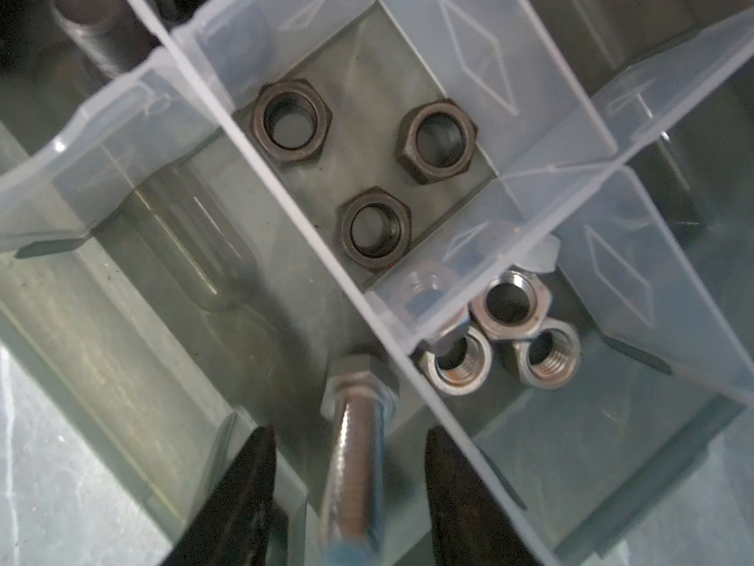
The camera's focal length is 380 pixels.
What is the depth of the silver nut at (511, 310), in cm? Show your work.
Physical size ≈ 2.4 cm
Edge pixels: (484, 334), (543, 283)
Size in the image = √((543 − 484)² + (334 − 283)²) = 78 px
Distance from the camera = focal length × physical size ÷ size in the image = 380 × 2.4 ÷ 78 = 11.7 cm
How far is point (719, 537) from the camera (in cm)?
16.1
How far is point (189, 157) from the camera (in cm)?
12.6
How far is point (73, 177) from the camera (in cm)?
8.6
